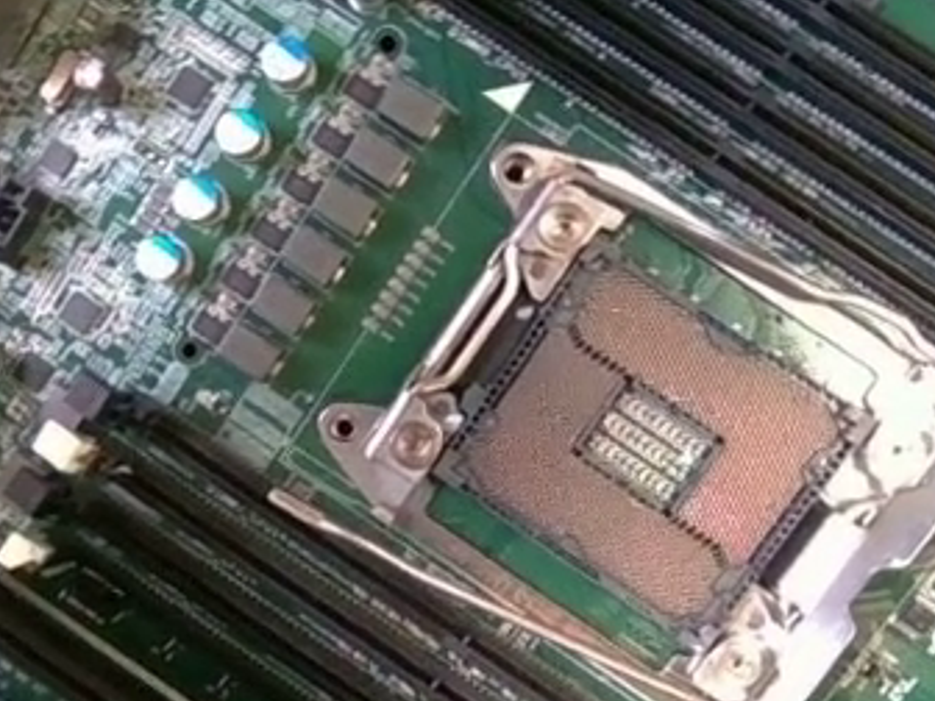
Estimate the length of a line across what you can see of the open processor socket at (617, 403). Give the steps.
Actual size ≈ 8.4 cm
Edge pixels: (464, 301), (874, 574)
Size in pixels = √((874 − 464)² + (574 − 301)²) = 493 px
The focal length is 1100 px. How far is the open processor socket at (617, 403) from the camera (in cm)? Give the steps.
Depth = focal length × actual size / size in pixels = 1100 × 8.4 / 493 = 18.7 cm
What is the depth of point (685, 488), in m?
0.20
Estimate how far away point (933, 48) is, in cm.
18.5
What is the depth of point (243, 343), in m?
0.20
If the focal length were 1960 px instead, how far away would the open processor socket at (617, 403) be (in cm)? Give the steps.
Depth = focal length × actual size / size in pixels = 1960 × 8.4 / 493 = 33.4 cm
